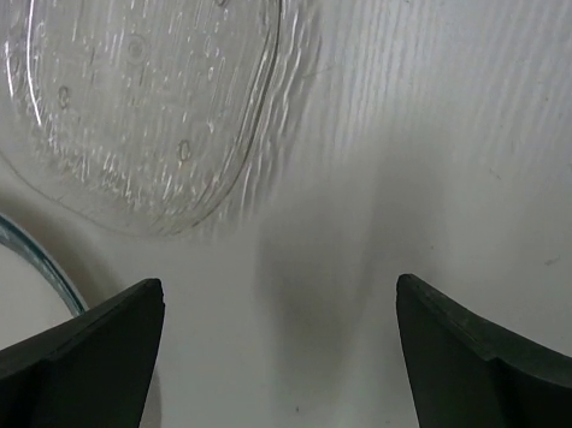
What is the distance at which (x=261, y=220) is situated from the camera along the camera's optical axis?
0.639 feet

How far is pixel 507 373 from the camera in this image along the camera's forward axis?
7.2cm

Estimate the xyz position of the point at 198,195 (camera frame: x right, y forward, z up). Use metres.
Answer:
(-0.037, 0.203, 0.008)

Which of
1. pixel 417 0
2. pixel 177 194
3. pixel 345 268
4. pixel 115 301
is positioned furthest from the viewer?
pixel 177 194

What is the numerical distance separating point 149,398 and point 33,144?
139mm

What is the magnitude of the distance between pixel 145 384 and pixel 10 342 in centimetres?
18.1

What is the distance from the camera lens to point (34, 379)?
0.252ft

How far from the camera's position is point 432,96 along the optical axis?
160mm

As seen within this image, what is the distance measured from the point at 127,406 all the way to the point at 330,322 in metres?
0.097

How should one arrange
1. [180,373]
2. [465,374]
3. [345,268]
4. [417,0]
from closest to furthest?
[465,374] → [417,0] → [345,268] → [180,373]

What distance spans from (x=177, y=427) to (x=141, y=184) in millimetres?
126

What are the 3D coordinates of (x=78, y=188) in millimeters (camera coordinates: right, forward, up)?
(-98, 227, 12)

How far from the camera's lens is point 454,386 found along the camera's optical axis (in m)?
0.094

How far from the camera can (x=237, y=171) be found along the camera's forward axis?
0.635 ft

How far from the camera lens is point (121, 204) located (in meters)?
0.220

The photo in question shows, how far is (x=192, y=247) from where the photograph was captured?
21.1cm

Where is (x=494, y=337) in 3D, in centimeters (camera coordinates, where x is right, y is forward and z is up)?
(4.0, 9.0, -2.4)

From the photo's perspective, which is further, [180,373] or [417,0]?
[180,373]

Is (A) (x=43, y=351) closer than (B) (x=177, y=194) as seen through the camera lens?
Yes

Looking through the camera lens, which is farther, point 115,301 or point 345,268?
point 345,268

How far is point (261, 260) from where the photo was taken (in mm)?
199

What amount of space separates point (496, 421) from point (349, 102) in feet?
0.399

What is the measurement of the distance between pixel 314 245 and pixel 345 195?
0.024m
